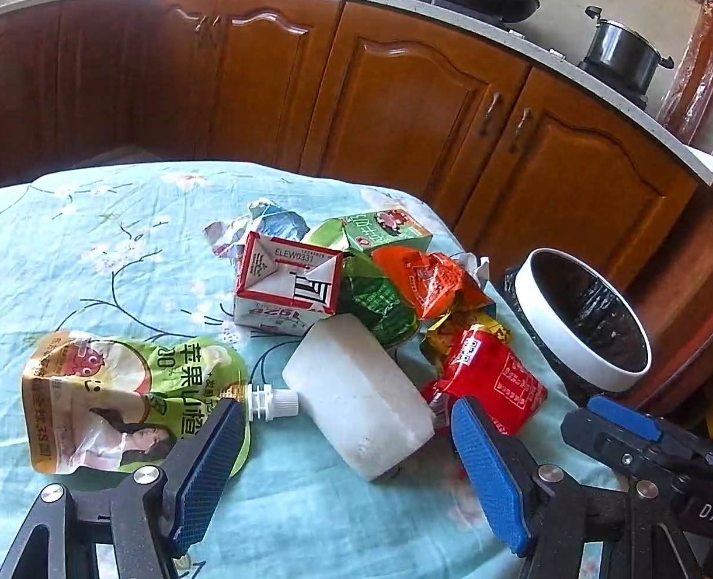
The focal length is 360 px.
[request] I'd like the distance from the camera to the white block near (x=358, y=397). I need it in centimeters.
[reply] 16.4 cm.
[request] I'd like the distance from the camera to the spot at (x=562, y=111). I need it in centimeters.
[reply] 56.0 cm.
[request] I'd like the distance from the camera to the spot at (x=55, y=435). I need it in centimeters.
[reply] 11.5 cm.
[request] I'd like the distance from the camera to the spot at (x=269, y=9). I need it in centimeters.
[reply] 68.5 cm.
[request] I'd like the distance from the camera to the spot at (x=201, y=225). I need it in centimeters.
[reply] 28.3 cm.
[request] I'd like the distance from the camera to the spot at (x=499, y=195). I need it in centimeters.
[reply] 71.1 cm.
